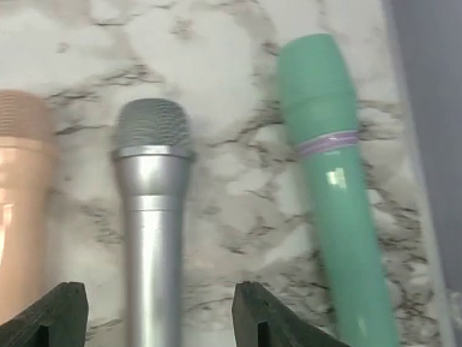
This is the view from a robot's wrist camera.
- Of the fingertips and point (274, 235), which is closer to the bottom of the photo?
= the fingertips
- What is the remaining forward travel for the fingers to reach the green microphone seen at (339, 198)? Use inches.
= 4.2
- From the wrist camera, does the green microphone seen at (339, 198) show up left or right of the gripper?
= right
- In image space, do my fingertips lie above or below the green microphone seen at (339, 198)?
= below
